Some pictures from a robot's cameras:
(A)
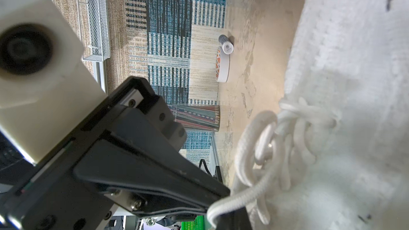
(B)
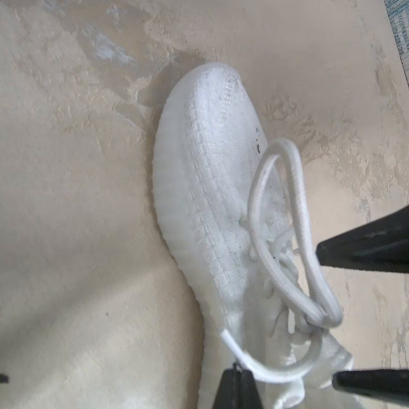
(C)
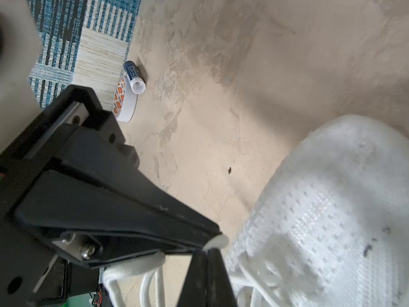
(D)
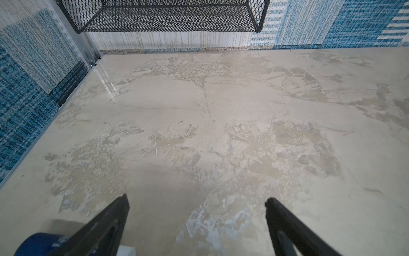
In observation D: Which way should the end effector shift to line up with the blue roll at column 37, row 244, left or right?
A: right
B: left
B
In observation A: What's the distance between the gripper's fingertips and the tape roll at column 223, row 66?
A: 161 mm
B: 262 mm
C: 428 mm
C
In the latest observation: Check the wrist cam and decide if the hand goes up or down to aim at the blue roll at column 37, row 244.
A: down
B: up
A
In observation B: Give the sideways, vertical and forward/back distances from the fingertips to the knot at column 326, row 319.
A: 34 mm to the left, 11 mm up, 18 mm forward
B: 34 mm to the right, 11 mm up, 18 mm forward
B
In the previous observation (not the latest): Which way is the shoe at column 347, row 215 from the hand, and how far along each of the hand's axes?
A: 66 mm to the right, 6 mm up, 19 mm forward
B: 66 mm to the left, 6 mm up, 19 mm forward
A
